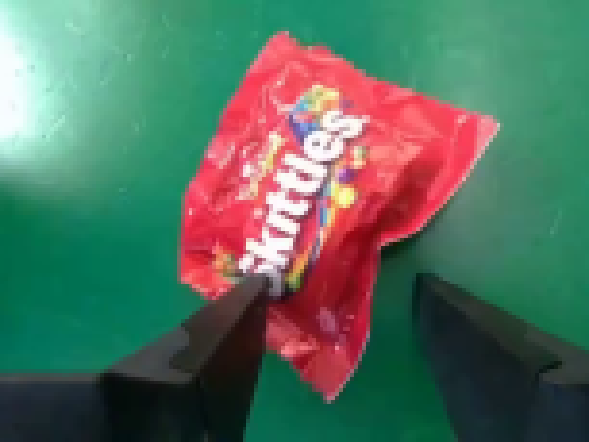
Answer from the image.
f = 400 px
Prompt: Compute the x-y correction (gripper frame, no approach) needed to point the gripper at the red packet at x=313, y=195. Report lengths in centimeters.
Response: left: 0.9 centimetres; up: 2.8 centimetres

